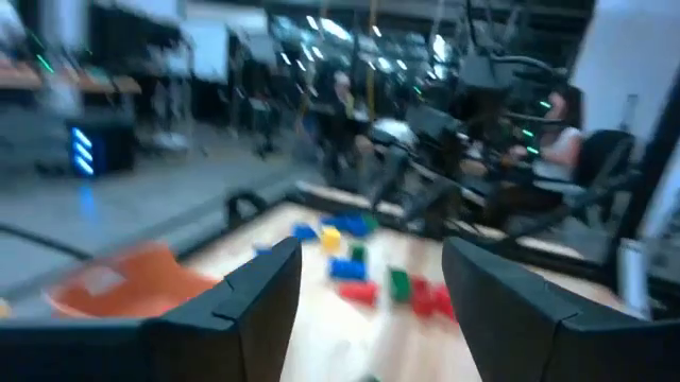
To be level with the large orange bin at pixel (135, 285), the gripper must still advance 25.4 centimeters.
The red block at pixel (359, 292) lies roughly 42.9 centimeters from the fingertips.
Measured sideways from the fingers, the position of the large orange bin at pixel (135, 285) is 26.3 centimeters to the left.
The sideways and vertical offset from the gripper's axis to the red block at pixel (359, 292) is 1.3 centimeters to the right and 26.0 centimeters down.
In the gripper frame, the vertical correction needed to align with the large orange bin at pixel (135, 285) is 19.1 centimeters down.
